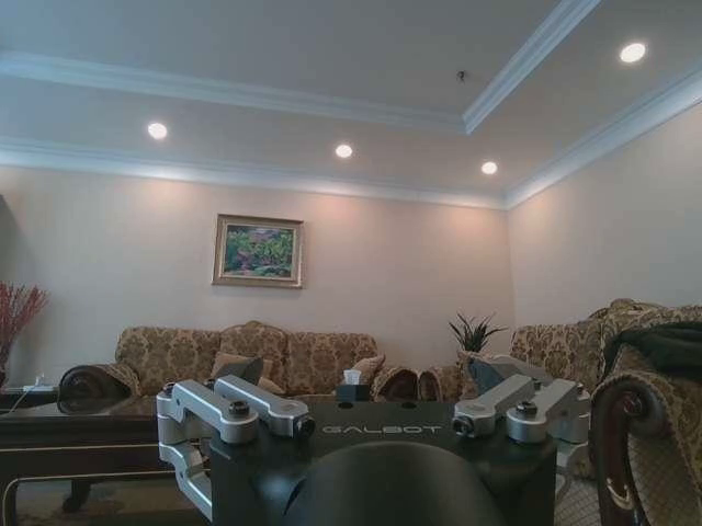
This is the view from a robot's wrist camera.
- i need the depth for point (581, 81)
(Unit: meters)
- 2.872 meters
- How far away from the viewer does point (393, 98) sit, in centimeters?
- 326.3 centimeters
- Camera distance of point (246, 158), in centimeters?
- 395.1 centimeters
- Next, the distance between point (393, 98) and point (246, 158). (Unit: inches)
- 58.3 inches
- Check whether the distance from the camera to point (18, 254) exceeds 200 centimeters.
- yes
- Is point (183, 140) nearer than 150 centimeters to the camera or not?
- no
